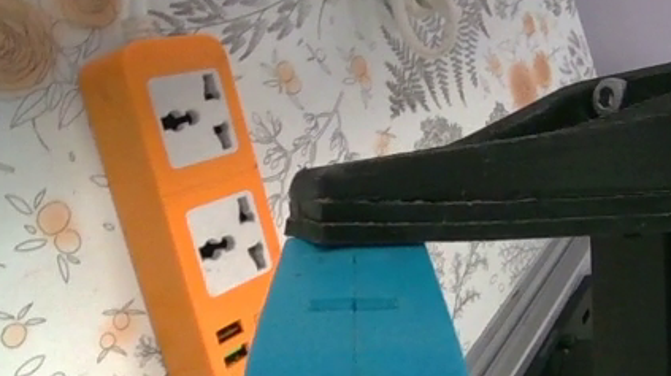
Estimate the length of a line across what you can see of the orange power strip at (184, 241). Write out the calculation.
True size ≈ 5.5 cm
Edge pixels: (132, 256), (270, 217)
Size in the image = √((270 - 132)² + (256 - 217)²) = 143 px
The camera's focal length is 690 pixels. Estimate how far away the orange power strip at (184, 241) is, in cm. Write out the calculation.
Depth = focal length × true size / size in the image = 690 × 5.5 / 143 = 26.5 cm
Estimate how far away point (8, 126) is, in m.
0.238
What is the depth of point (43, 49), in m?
0.250
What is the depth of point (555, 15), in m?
0.588
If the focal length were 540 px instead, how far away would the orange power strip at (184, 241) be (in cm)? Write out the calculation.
Depth = focal length × true size / size in the image = 540 × 5.5 / 143 = 20.8 cm
